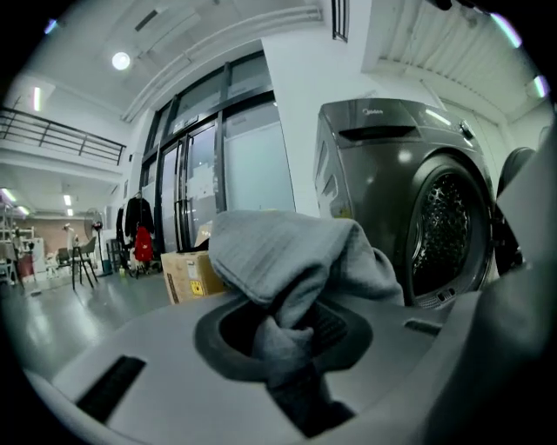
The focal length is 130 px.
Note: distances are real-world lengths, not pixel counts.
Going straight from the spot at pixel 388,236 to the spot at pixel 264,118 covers 2.09 m.
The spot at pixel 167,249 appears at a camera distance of 1.94 m.
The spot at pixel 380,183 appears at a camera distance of 0.19 m.
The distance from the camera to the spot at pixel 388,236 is 0.19 m.
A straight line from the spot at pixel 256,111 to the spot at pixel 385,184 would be 2.22 m long.
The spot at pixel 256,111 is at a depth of 1.63 m.
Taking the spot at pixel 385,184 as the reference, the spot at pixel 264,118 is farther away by 1.40 m.
